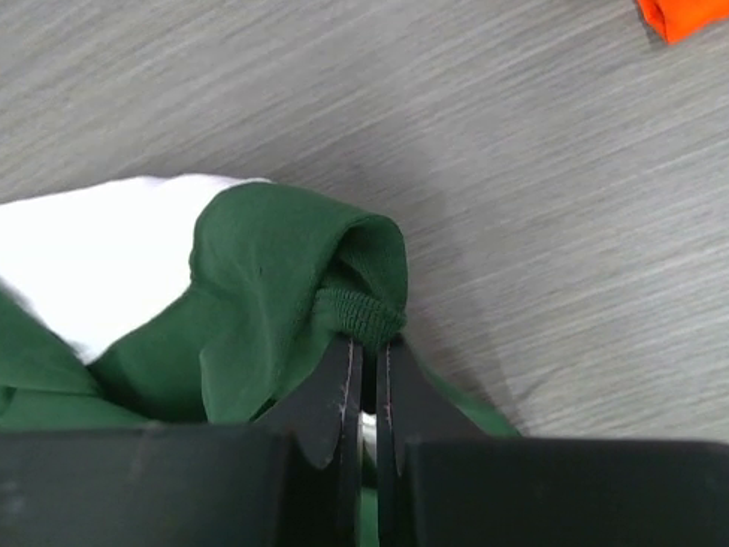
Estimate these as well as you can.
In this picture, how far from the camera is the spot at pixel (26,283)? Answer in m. approx. 0.307 metres
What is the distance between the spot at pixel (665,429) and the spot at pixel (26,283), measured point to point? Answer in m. approx. 0.317 metres
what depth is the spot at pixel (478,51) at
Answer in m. approx. 0.251 metres
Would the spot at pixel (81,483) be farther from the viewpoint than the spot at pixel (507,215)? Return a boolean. false
